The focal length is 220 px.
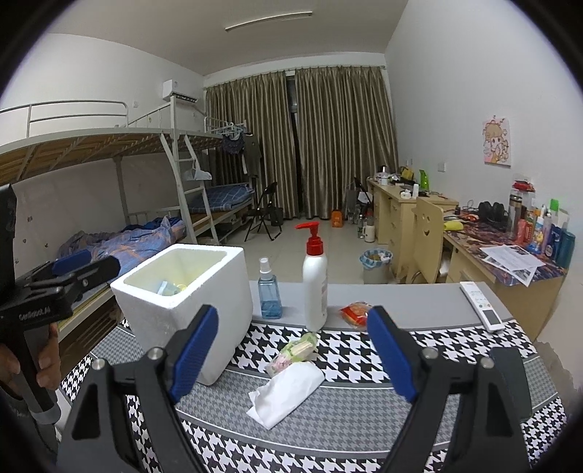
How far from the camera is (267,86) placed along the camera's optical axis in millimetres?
3180

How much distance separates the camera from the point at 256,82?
10.429 ft

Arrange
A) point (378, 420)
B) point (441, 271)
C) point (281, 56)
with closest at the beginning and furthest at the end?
1. point (378, 420)
2. point (441, 271)
3. point (281, 56)

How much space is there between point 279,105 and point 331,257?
2.785m

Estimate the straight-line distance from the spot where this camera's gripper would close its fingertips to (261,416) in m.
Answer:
0.210

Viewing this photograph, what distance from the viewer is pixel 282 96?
3.223m

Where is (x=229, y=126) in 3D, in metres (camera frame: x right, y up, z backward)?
(-0.892, 1.741, -2.778)

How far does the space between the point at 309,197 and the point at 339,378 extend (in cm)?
368.8

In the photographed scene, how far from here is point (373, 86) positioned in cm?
287.0

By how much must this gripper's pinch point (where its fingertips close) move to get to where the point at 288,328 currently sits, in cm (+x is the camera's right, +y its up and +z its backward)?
(-0.7, -11.9, -28.0)

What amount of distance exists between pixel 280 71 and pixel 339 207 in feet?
8.949

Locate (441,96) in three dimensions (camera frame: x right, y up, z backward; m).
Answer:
(1.413, 1.428, -1.378)

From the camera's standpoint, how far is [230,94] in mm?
3331

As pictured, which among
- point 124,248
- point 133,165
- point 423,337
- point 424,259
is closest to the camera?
point 423,337

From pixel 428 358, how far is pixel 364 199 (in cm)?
317.7

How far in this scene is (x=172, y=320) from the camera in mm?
226

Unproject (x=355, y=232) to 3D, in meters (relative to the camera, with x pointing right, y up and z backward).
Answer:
(0.923, 0.219, -3.145)

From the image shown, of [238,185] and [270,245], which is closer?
[270,245]

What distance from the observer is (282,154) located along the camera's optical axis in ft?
11.903

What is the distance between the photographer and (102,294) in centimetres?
104.7

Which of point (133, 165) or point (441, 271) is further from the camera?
point (133, 165)

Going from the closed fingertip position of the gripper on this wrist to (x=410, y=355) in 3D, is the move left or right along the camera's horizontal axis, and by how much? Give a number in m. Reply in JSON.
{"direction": "right", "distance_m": 0.046}

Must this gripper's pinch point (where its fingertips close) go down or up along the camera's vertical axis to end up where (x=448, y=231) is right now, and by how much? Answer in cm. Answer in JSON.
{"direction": "up", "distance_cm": 11.1}

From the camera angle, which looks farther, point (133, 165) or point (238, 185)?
point (238, 185)

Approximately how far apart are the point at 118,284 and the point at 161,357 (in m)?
0.302

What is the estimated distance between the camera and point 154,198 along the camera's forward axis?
262.9 centimetres

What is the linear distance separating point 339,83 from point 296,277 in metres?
3.277
